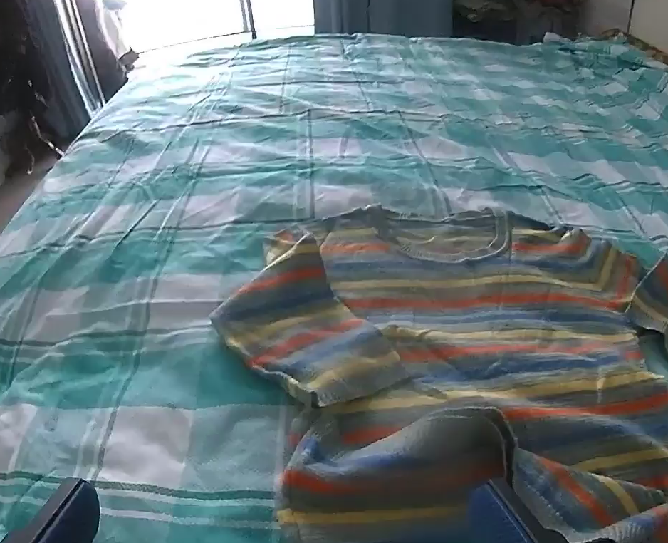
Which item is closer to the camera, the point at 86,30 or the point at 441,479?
the point at 441,479

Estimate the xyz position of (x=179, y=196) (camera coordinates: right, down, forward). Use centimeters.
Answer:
(-22.3, -11.7, 61.9)

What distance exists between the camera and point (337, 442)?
1.025 ft

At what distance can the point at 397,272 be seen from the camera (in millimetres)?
481

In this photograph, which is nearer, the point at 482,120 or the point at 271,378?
the point at 271,378

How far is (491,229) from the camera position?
0.55 meters

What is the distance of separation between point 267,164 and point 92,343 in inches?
15.29

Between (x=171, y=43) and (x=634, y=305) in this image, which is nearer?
(x=634, y=305)

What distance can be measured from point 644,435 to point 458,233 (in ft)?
1.05

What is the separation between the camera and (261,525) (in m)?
0.26

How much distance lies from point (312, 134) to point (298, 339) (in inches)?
19.24

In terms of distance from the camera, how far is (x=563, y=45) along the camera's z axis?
138.2 cm

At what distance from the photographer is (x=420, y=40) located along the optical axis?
1.47m

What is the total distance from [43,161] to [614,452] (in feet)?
9.05

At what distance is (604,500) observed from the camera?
26.1cm

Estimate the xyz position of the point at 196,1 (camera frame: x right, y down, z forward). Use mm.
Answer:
(-869, -1947, 2567)

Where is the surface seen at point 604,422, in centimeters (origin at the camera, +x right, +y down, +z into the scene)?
(23.9, 11.6, 31.3)

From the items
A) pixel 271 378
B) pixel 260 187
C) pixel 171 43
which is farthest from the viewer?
pixel 171 43

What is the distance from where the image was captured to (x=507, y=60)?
4.368ft

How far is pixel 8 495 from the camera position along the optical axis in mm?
270

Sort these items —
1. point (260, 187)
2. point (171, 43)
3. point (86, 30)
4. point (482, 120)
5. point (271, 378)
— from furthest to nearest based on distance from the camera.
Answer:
1. point (171, 43)
2. point (86, 30)
3. point (482, 120)
4. point (260, 187)
5. point (271, 378)

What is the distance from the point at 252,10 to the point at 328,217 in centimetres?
253.4

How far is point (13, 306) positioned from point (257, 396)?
14.49 inches
